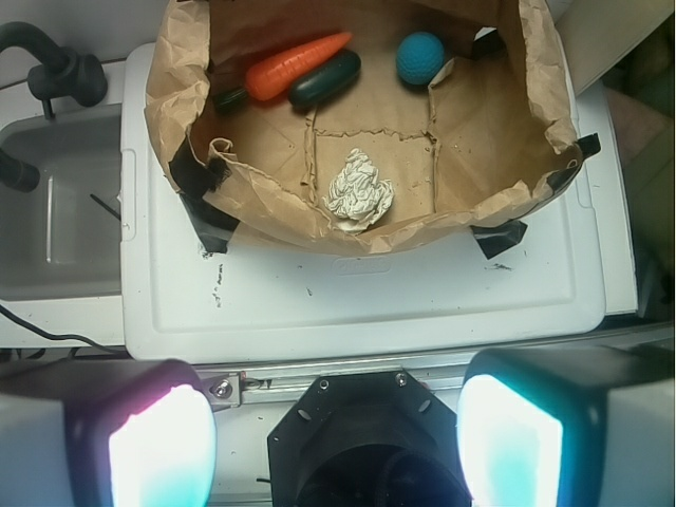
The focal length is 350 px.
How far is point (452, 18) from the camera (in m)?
0.265
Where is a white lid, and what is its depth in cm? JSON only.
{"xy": [370, 297], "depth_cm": 28.6}
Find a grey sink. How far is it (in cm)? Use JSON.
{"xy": [57, 211], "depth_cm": 36.1}
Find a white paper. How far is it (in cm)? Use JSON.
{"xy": [360, 191], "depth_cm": 26.2}
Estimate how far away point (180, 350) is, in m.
0.289
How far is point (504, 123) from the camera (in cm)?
27.9
